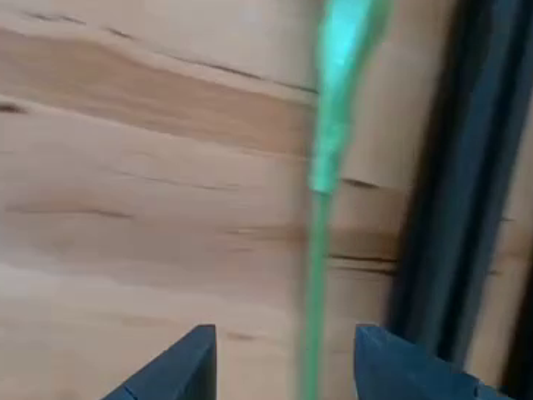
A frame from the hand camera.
Forward gap along the gripper's axis between gripper tips and the thin stem at [317, 277]?
A: 3.1 inches
B: 1.5 inches
C: 6.3 inches
Answer: B
How big is the sideways gap from the hand to the thin stem at [317, 277], and which way?
Answer: right by 0.4 inches
